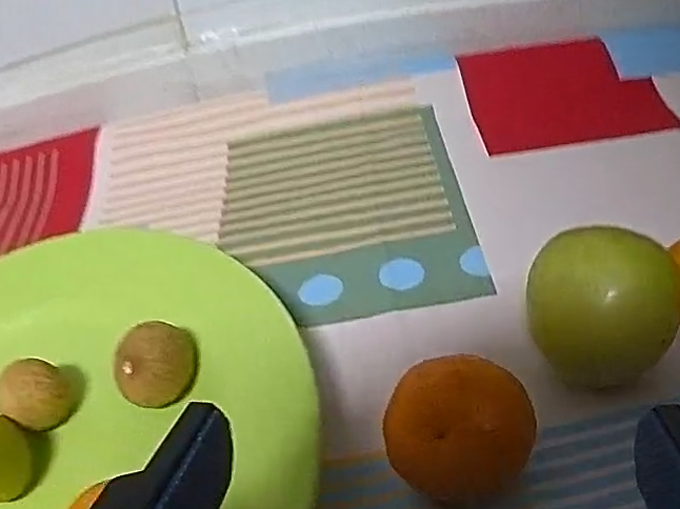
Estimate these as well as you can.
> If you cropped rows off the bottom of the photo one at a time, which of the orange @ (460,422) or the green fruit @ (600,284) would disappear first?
The orange.
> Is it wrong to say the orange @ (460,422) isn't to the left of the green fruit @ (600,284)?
Yes.
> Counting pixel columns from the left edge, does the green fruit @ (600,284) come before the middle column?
No.
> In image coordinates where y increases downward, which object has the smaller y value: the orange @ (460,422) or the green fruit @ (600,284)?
The green fruit.
